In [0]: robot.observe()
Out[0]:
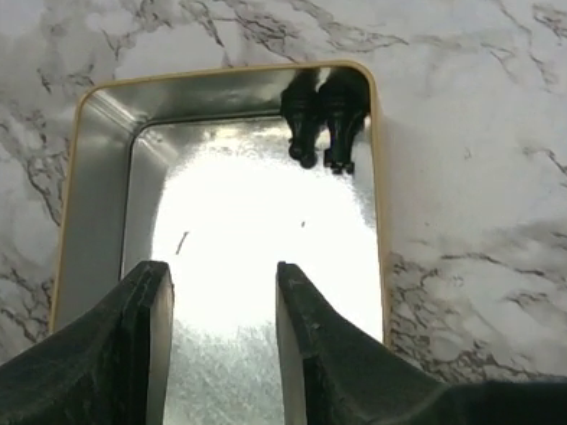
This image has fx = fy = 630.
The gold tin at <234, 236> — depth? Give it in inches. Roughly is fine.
approximately 10 inches
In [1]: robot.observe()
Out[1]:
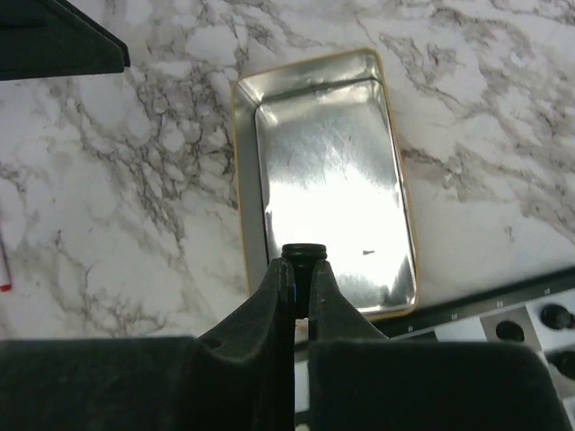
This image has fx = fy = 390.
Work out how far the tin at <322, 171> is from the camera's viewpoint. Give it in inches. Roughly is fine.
approximately 13 inches
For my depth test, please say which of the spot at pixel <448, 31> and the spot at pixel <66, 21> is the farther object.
the spot at pixel <448, 31>
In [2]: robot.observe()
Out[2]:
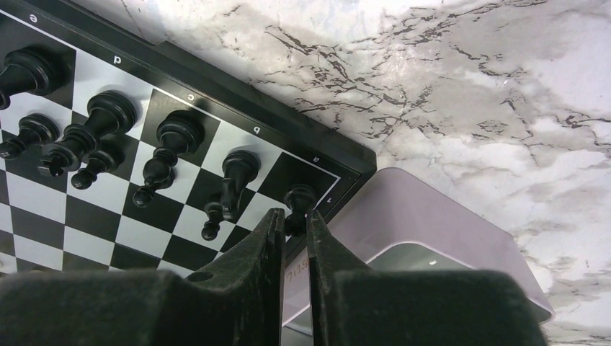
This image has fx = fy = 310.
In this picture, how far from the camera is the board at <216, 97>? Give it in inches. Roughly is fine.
approximately 5 inches
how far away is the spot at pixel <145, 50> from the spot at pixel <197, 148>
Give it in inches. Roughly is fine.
approximately 2 inches
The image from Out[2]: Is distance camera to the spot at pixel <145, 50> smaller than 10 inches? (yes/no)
yes
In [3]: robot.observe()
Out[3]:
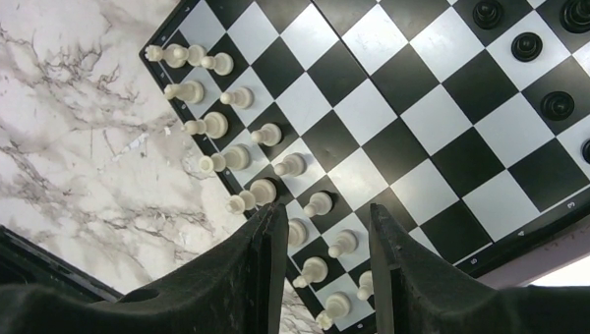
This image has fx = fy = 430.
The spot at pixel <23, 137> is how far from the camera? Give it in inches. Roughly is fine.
approximately 19 inches
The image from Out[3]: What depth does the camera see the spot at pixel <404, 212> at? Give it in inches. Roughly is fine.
approximately 11 inches
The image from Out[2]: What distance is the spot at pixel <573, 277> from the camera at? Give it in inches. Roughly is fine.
approximately 9 inches
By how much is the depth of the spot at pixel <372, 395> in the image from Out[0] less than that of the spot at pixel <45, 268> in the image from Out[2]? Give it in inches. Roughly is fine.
6 inches
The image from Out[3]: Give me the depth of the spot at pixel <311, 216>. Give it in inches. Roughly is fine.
approximately 11 inches
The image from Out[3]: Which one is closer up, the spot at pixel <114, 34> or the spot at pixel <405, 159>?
the spot at pixel <405, 159>
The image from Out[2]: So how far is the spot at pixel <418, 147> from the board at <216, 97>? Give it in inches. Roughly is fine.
approximately 4 inches
